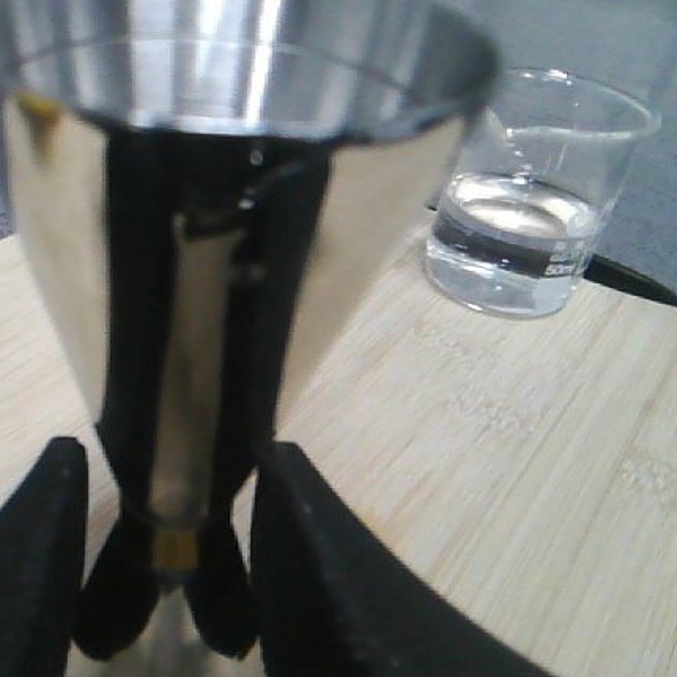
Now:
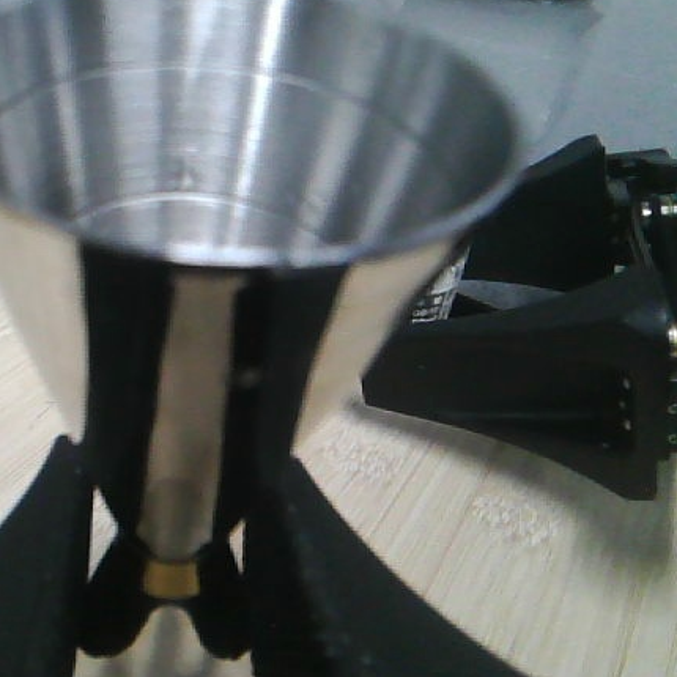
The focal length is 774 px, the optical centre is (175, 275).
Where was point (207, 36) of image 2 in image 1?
moved
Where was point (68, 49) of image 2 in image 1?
moved
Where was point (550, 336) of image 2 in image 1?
out of view
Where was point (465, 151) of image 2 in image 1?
moved
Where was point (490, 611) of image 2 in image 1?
[650, 582]
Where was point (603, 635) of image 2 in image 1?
out of view
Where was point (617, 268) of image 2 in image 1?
out of view
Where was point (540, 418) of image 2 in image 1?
out of view
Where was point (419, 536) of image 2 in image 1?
[563, 497]
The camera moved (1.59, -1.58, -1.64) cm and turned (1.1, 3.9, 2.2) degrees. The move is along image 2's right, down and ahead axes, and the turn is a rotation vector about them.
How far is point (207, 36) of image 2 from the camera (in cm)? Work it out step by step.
In image 1: it moved, so can't triangulate
Estimated depth ≈ 9.8 cm
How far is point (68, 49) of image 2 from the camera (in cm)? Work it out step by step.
In image 1: it moved, so can't triangulate
Estimated depth ≈ 9.2 cm
